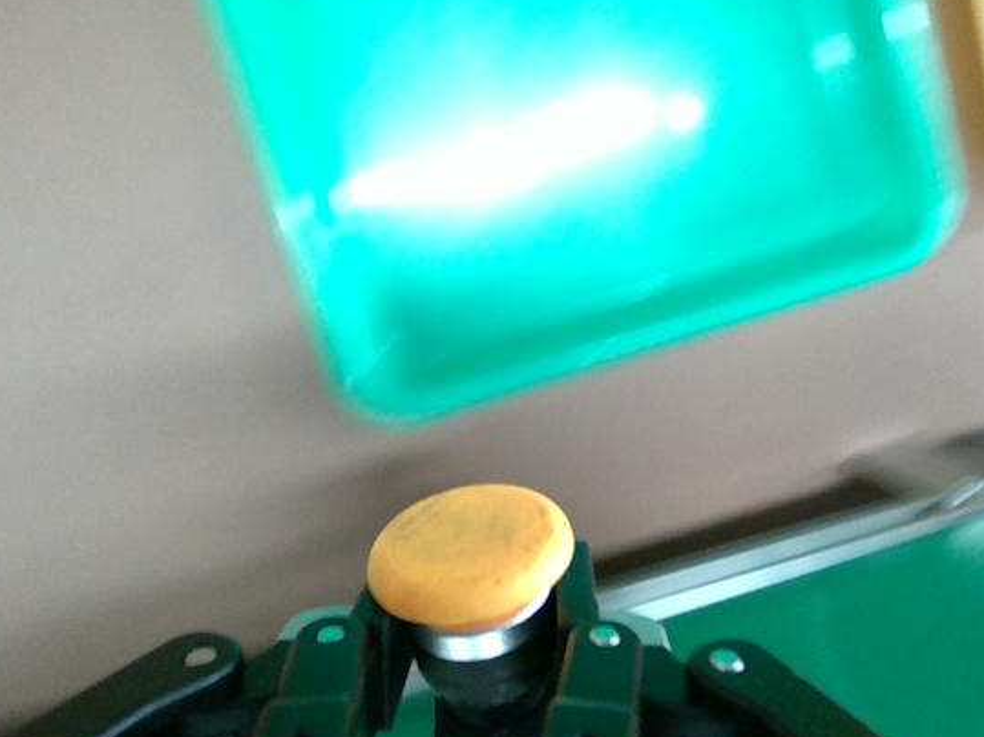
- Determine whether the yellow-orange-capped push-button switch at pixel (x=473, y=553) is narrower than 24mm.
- no
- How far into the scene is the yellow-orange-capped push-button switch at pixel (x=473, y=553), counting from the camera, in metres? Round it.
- I'd estimate 0.13m.
